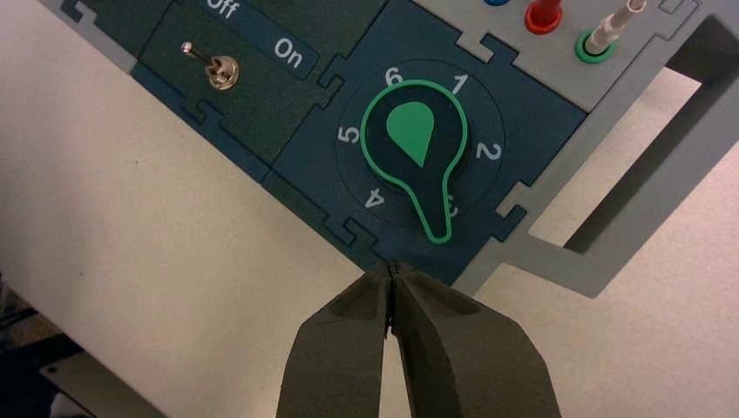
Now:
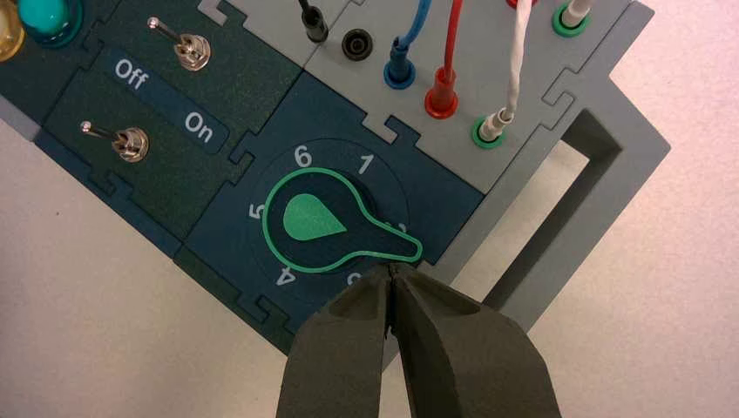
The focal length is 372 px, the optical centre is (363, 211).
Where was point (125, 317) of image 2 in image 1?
[197, 261]
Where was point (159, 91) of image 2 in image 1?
[250, 19]
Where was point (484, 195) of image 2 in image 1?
[587, 113]
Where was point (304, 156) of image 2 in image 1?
[395, 78]
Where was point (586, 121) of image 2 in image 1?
[709, 31]
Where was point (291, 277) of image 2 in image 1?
[380, 199]
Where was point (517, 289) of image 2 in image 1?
[621, 211]
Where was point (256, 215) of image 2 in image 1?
[345, 138]
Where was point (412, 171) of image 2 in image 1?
[509, 90]
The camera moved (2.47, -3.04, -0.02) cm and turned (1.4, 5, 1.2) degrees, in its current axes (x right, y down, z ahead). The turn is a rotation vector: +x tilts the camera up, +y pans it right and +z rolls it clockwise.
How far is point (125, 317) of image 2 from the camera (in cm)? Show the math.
Match in image 1: (197, 261)
Lens distortion: small
With the camera's turn undone = (197, 261) rotated by (-1.4, -5, -1.2) degrees = (157, 277)
Disparity in y = 277 - 317 = -40 px
Pixels from centre = 277 - 211 = 66 px
Depth = (focal length · move down - pixels from centre · move ahead) / disparity = (372 · (-3.04) - 66 · (-0.02)) / (-40) = (-1130.88 - (-1.32)) / (-40) = -1129.56 / (-40) = 28.2 cm
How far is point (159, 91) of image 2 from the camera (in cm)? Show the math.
Match in image 1: (250, 19)
Lens distortion: small
With the camera's turn undone = (250, 19) rotated by (-1.4, -5, -1.2) degrees = (211, 27)
Disparity in y = 27 - 91 = -64 px
Pixels from centre = 27 - 211 = -184 px
Depth = (focal length · move down - pixels from centre · move ahead) / disparity = (372 · (-3.04) - (-184) · (-0.02)) / (-64) = (-1130.88 - 3.68) / (-64) = -1134.56 / (-64) = 17.7 cm
